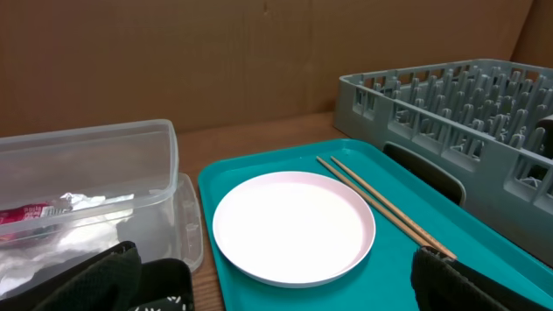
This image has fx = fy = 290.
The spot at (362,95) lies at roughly 20.6 inches from the camera.
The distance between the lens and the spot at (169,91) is 21.7 inches.
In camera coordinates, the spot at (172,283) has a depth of 10.2 inches.
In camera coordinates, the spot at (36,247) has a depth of 10.2 inches.
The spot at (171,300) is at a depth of 10.3 inches.
